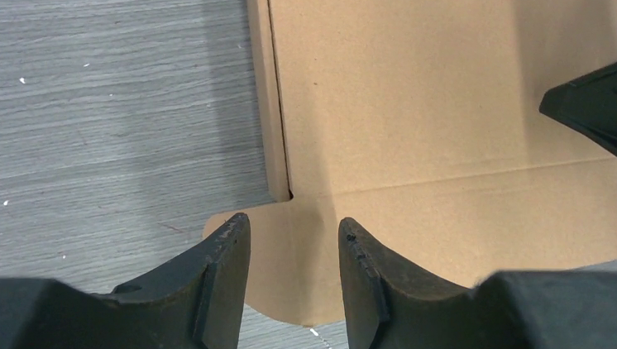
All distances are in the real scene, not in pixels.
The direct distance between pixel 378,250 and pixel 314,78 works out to 98 mm.
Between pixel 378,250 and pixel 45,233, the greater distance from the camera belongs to pixel 45,233.
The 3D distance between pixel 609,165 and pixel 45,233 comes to 335 mm.
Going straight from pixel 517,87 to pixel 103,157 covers 242 mm.
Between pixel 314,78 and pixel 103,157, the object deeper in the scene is pixel 103,157.
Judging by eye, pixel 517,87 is 196 mm from the camera.
